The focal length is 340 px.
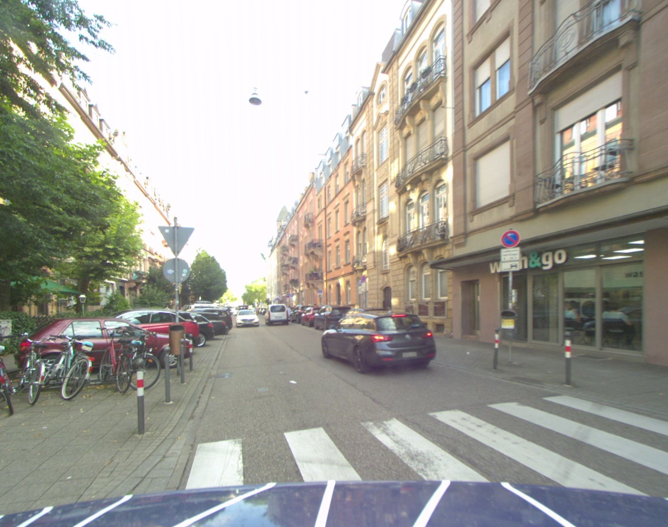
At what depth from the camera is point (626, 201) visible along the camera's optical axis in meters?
8.29

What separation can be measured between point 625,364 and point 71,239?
1773 cm

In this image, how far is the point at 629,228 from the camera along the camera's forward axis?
7.06 m

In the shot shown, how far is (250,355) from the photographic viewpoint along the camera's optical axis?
11.7 metres

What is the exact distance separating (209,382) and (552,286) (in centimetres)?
1000

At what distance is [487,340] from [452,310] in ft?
8.62

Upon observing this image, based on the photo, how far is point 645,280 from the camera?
7484 millimetres

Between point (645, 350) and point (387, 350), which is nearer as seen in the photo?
point (387, 350)

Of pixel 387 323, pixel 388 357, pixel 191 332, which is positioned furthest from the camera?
pixel 191 332

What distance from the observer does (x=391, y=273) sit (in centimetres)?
2037

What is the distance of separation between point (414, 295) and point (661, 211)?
1162 centimetres

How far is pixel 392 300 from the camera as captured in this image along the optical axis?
66.2 feet

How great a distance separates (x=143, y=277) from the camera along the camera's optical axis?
120ft

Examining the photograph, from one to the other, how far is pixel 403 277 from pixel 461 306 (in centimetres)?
550

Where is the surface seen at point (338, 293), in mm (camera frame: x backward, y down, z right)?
(-30105, 2778, 370)

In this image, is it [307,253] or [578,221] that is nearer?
[578,221]

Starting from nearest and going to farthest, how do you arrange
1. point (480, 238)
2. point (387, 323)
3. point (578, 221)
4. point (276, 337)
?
point (387, 323), point (578, 221), point (480, 238), point (276, 337)

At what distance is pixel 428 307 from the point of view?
54.0ft

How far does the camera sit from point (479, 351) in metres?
10.9

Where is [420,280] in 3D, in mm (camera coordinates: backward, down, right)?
(-17504, 927, 4444)

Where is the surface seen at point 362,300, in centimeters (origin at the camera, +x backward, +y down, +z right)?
(-2633, 294, 226)

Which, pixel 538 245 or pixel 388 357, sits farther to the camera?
pixel 538 245

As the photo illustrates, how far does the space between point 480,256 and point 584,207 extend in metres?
2.93
